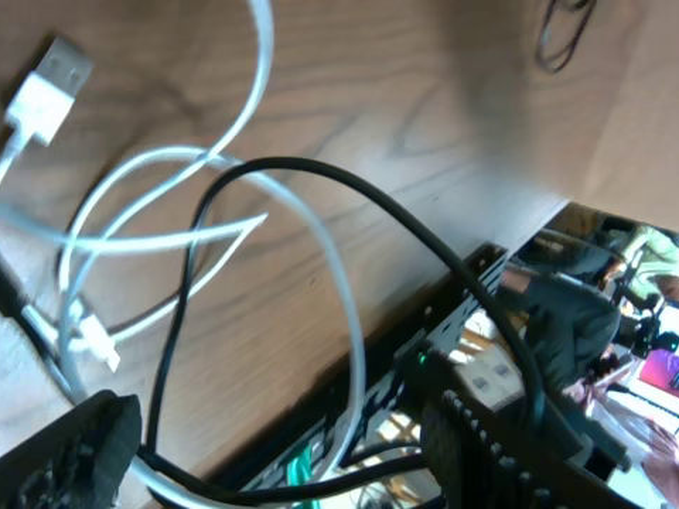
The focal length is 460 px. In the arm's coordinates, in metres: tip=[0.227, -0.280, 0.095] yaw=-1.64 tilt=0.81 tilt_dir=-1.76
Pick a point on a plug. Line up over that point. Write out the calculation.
Plug: at (43, 101)
Going straight down, the gripper lands at: (59, 240)
Offset right in the picture ~ 0.006 m, after correcting for the viewing angle (in raw pixels, the point is left of the landing spot)
Offset up in the picture ~ 0.047 m
Picture right, in the arm's axes = (cos(yaw), sin(yaw)) = (cos(-1.64), sin(-1.64)) = (-0.069, -0.998)
Picture up, in the arm's axes = (-sin(yaw), cos(yaw)) = (0.998, -0.069)
Move = offset right * picture right + offset up * picture up = 0.006 * (-0.069, -0.998) + 0.047 * (0.998, -0.069) = (0.046, -0.009) m
Goal = tip + move = (0.227, -0.280) + (0.046, -0.009) = (0.273, -0.289) m
Length of the move = sqrt(0.046**2 + (-0.009)**2) = 0.047 m
Lined up before the move (within 0.02 m)? 0.047 >= 0.02, so no
